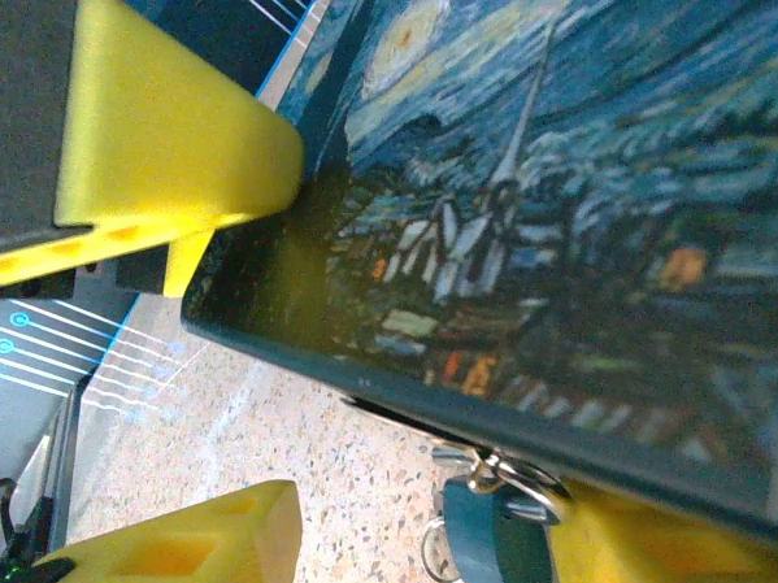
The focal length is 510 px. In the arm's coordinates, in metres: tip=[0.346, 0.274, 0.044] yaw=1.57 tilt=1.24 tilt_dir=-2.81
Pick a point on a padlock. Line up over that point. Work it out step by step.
Padlock: at (498, 560)
Going straight down, the gripper lands at: (462, 517)
Error right in the image ≈ 0.004 m
Error up in the image ≈ -0.007 m
Image right, in the arm's axes = (cos(yaw), sin(yaw)) = (cos(1.57), sin(1.57)) = (0.001, 1.000)
Image up, in the arm's axes = (-sin(yaw), cos(yaw)) = (-1.000, 0.001)
Move = error right × image right + error up × image up = 0.004 × (0.001, 1.000) + (-0.007) × (-1.000, 0.001) = (0.007, 0.004) m
New position = tip + move = (0.346, 0.274) + (0.007, 0.004) = (0.353, 0.278) m
Length of the move = √(0.007² + 0.004²) = 0.008 m
Already lined up (within 0.02 m)? 0.008 < 0.02, so yes
